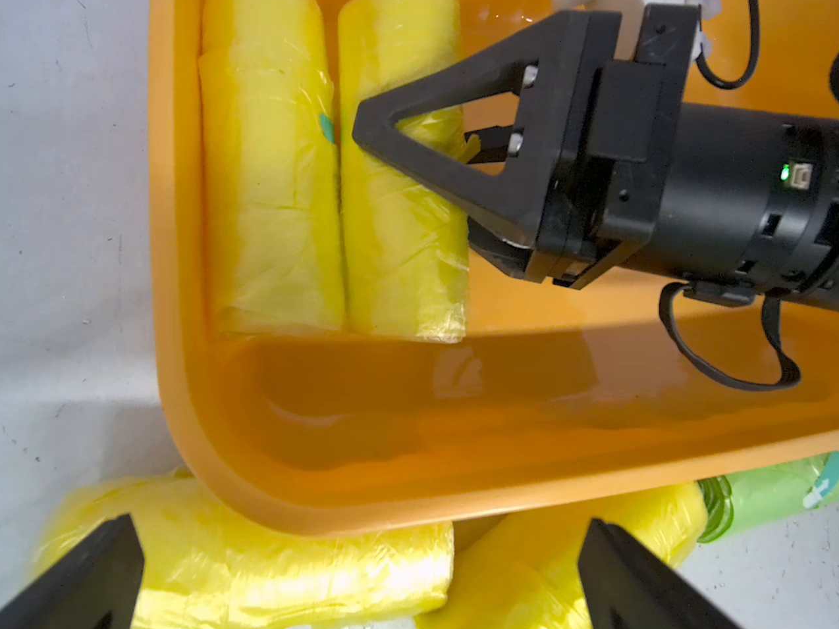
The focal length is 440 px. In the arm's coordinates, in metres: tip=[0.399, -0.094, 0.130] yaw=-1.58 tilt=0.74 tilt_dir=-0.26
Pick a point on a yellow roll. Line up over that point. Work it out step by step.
Yellow roll: pixel (270, 157)
Spot straight below the gripper: (351, 511)
Gap right in the image ≈ -0.029 m
Gap up in the image ≈ 0.112 m
Image right, in the arm's axes = (cos(yaw), sin(yaw)) = (cos(-1.58), sin(-1.58)) = (-0.009, -1.000)
Image up, in the arm's axes = (-sin(yaw), cos(yaw)) = (1.000, -0.009)
Move = gap right * image right + gap up * image up = -0.029 * (-0.009, -1.000) + 0.112 * (1.000, -0.009) = (0.112, 0.028) m
Target = tip + move = (0.399, -0.094) + (0.112, 0.028) = (0.511, -0.066) m
Distance to move = sqrt(0.112^2 + 0.028^2) = 0.115 m
Lined up already (within 0.02 m)? 0.115 >= 0.02, so no
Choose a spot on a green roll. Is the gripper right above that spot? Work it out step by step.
Green roll: pixel (753, 497)
Spot straight below the gripper: (351, 511)
Gap right in the image ≈ 0.181 m
Gap up in the image ≈ -0.007 m (measured parallel to the ground, though from here the point appears above the landing spot)
Image right, in the arm's axes = (cos(yaw), sin(yaw)) = (cos(-1.58), sin(-1.58)) = (-0.009, -1.000)
Image up, in the arm's axes = (-sin(yaw), cos(yaw)) = (1.000, -0.009)
Move = gap right * image right + gap up * image up = 0.181 * (-0.009, -1.000) + (-0.007) * (1.000, -0.009) = (-0.009, -0.181) m
Target = tip + move = (0.399, -0.094) + (-0.009, -0.181) = (0.390, -0.275) m
Distance to move = sqrt((-0.009)^2 + (-0.181)^2) = 0.181 m
Lined up (within 0.02 m)? 0.181 >= 0.02, so no
